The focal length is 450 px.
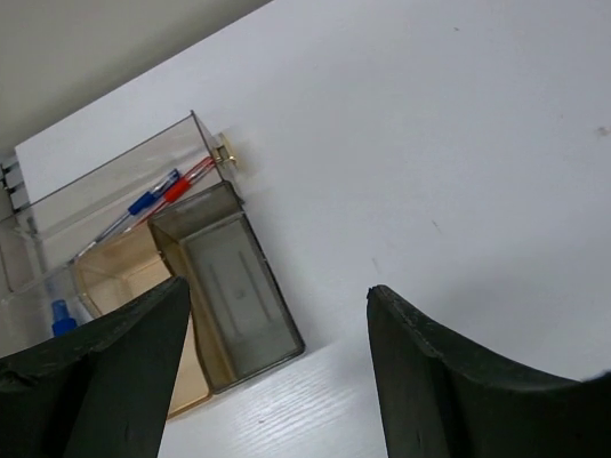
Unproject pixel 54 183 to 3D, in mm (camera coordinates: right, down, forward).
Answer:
(-281, -51, 493)

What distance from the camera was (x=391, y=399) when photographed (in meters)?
0.11

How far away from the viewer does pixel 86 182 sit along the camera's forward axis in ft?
1.57

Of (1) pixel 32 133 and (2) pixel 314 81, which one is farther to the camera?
(1) pixel 32 133

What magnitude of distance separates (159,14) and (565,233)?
1.501 feet

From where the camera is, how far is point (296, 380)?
15.35 inches

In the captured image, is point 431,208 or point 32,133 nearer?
point 431,208

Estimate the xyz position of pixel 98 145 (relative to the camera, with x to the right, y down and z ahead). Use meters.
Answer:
(-0.231, -0.093, 0.496)

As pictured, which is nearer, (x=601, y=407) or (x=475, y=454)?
(x=601, y=407)

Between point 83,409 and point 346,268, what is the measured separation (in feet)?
1.12

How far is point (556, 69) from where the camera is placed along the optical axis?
1.403 ft

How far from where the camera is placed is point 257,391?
0.39 meters

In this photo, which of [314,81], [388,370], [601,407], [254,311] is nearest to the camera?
[601,407]

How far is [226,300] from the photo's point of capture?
418mm

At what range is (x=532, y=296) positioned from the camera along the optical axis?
14.79 inches

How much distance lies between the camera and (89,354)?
0.268 ft

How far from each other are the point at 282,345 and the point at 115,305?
0.553ft

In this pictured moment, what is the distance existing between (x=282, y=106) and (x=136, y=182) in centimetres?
17.3

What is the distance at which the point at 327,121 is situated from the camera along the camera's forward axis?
45.5 centimetres

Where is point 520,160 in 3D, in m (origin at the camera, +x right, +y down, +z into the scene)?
(0.193, -0.062, 0.409)

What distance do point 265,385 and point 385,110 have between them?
28.5 cm

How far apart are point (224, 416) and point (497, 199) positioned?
311mm

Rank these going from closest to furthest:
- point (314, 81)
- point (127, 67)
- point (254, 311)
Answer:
1. point (254, 311)
2. point (314, 81)
3. point (127, 67)
